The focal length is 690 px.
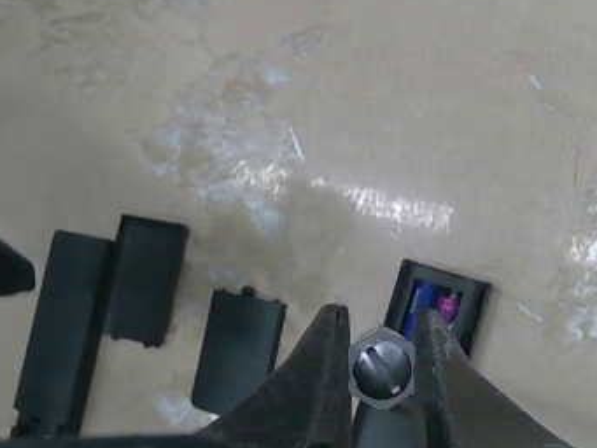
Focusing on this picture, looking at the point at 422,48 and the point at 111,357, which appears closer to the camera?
the point at 422,48

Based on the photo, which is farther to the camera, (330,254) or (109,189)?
(109,189)

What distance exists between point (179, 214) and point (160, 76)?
3.07 inches

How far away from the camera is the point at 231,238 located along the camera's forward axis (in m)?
0.340

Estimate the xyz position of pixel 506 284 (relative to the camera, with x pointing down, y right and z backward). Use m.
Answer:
(0.025, 0.086, -0.276)

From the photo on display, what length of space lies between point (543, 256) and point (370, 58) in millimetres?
124

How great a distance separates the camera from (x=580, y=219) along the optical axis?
267 mm

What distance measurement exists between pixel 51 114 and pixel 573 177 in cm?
28.8

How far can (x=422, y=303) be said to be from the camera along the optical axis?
282mm

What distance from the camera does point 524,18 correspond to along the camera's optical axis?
0.293 m

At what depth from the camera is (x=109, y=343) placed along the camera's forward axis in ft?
1.185

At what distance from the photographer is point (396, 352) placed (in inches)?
4.90

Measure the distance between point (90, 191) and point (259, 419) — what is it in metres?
0.319

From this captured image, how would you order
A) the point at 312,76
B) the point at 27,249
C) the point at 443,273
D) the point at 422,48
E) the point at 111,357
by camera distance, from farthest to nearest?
the point at 27,249, the point at 111,357, the point at 312,76, the point at 422,48, the point at 443,273

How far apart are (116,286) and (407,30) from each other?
0.190 m

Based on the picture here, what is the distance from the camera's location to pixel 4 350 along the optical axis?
393 millimetres

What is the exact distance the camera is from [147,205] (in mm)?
367

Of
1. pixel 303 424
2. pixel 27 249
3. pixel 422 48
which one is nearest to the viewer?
pixel 303 424

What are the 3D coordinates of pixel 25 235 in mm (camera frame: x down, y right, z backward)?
(7, -149, -401)

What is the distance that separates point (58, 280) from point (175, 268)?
0.222 feet

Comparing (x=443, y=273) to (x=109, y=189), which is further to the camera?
(x=109, y=189)

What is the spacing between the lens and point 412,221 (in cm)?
29.9

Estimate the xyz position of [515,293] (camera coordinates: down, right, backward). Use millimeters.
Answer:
(28, 89, -273)
